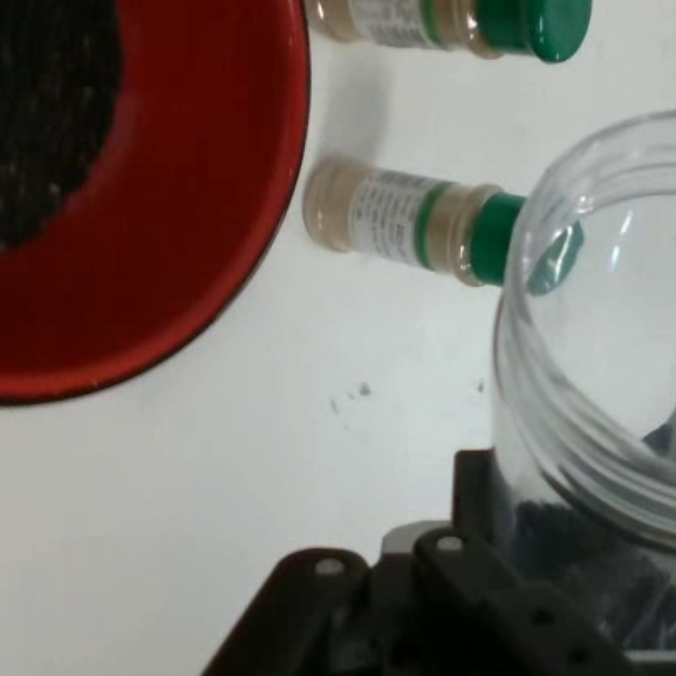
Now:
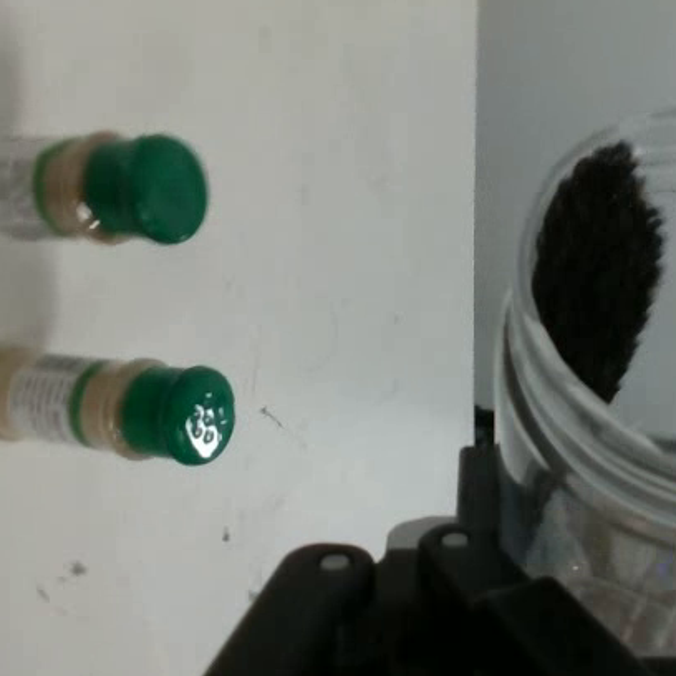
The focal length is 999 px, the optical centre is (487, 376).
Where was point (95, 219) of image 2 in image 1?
[476, 29]
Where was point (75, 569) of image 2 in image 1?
[363, 390]
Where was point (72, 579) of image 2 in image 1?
[358, 398]
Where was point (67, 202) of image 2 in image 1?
[458, 7]
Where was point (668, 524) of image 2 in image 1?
moved
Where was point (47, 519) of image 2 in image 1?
[350, 337]
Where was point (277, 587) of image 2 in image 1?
on the gripper
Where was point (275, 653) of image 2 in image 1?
on the gripper
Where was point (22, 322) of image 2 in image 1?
[358, 136]
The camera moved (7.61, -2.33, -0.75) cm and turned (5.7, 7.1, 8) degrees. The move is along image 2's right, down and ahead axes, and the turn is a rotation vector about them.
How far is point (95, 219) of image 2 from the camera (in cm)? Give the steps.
Match in image 1: (476, 29)
Lens distortion: small
Without the rotation = (476, 29) rotated by (-5.7, -7.1, -8) degrees = (313, 147)
Shift in x = 313 - 95 = 218 px
Pixels from centre = 313 - 487 = -174 px
Depth = (focal length · move right - pixels from centre · move ahead) / shift = (999 · 7.61 - (-174) · (-0.75)) / 218 = (7602.39 - 130.5) / 218 = 7471.89 / 218 = 34.3 cm
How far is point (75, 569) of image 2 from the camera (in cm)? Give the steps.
Match in image 1: (363, 390)
Lens distortion: small
Without the rotation = (363, 390) rotated by (-5.7, -7.1, -8) degrees = (244, 518)
Shift in x = 244 - 75 = 169 px
Pixels from centre = 244 - 487 = -243 px
Depth = (focal length · move right - pixels from centre · move ahead) / shift = (999 · 7.61 - (-243) · (-0.75)) / 169 = (7602.39 - 182.25) / 169 = 7420.14 / 169 = 43.9 cm
